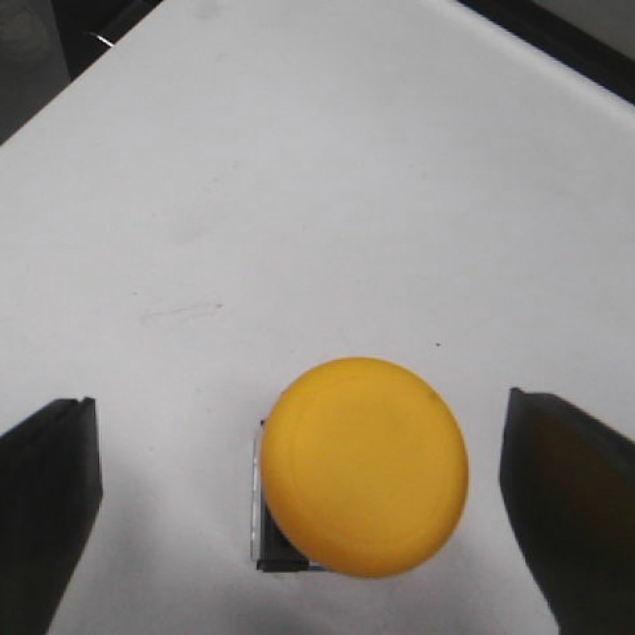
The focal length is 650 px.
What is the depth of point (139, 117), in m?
0.226
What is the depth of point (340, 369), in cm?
12.3
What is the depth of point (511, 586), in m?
0.183
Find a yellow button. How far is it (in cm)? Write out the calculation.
Position in the image: (367, 459)
Edges: (364, 359), (364, 576)
Apparent span = 576 - 359 = 217 px
Real span: about 3.8 cm
Distance = focal length * real span / apparent span = 650 * 3.8 / 217 = 11.4 cm
